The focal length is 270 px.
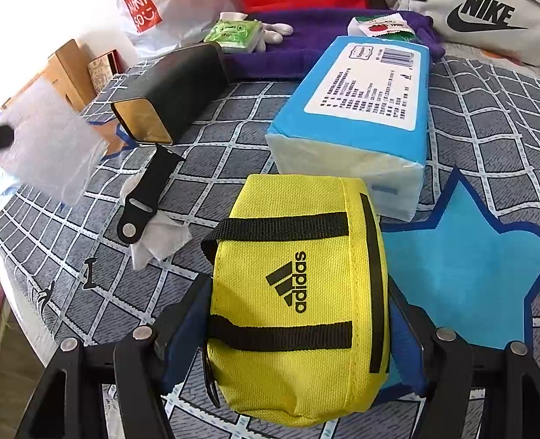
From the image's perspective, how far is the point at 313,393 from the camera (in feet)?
0.261

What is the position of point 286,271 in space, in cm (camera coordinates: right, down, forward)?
(0.6, 2.1, 10.8)

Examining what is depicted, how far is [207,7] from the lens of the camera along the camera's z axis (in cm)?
38.1

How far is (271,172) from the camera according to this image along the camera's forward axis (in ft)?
0.670

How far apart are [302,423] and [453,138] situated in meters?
0.228

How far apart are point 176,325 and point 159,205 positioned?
0.152 meters

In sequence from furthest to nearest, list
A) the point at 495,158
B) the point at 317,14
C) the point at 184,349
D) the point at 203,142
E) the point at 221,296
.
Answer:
the point at 317,14 > the point at 203,142 > the point at 495,158 > the point at 221,296 > the point at 184,349

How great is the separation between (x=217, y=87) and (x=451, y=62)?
0.964ft

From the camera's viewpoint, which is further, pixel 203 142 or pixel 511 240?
pixel 203 142

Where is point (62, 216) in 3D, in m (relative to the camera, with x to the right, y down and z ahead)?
(-0.241, -0.001, 0.247)

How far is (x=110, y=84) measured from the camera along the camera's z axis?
1.472ft

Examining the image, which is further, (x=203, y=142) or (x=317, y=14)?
(x=317, y=14)

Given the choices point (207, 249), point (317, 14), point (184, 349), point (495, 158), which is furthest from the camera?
point (317, 14)

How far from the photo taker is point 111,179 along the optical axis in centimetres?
25.4

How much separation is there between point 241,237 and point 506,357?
115 mm

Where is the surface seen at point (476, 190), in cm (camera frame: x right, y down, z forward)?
(14.6, -1.9, 15.2)

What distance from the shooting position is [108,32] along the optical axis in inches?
24.21

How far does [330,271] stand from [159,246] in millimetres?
131

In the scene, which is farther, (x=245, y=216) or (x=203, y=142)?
(x=203, y=142)

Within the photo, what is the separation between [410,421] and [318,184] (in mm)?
127

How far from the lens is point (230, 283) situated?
11.1 cm

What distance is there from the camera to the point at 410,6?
0.925ft

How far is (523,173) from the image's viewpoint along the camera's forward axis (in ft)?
0.451
